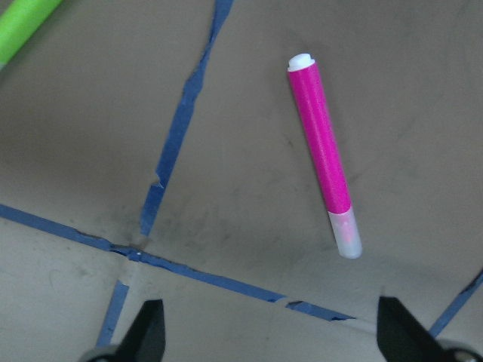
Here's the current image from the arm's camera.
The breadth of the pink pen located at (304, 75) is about 1.5 cm.
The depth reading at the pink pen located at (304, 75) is 18.8 cm.
